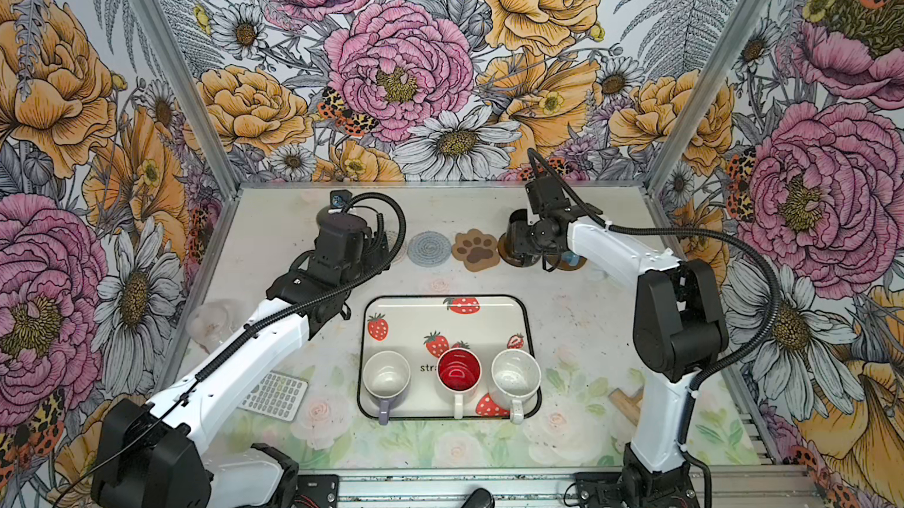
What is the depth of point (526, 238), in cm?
91.2
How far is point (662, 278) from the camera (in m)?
0.538
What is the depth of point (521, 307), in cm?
98.0
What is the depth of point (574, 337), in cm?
95.4
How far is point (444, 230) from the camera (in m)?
1.150
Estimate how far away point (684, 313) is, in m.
0.558
